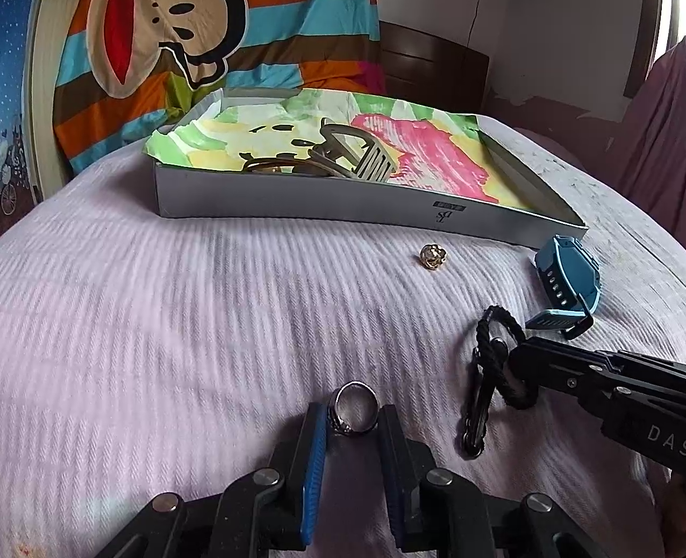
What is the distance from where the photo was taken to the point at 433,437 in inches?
4.04

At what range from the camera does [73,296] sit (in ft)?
0.321

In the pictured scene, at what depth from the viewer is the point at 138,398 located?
0.268ft

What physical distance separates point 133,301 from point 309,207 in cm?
11.2

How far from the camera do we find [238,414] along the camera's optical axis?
0.295ft

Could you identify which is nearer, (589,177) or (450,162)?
(450,162)

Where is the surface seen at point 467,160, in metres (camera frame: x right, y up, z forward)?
(0.148, 0.149, 0.364)

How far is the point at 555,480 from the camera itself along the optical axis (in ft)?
0.320

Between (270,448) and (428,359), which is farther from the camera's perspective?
(428,359)

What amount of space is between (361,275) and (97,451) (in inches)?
5.15

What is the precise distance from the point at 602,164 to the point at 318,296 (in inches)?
50.14

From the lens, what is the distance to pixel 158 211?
0.582ft

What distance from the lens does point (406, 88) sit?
1.421 m

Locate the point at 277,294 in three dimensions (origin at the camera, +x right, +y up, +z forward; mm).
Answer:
(-27, -6, 136)

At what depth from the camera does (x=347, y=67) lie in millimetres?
1158

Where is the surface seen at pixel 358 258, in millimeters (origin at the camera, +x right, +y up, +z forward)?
(8, 10, 169)

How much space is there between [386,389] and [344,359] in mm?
19

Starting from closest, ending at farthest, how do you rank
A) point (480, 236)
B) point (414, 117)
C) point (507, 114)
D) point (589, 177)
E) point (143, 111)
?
point (480, 236)
point (414, 117)
point (589, 177)
point (143, 111)
point (507, 114)

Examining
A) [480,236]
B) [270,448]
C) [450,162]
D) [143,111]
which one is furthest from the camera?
[143,111]

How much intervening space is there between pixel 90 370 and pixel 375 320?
0.111 metres

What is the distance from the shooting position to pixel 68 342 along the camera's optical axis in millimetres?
83

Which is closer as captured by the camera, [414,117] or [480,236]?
[480,236]

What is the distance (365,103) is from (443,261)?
28.5cm
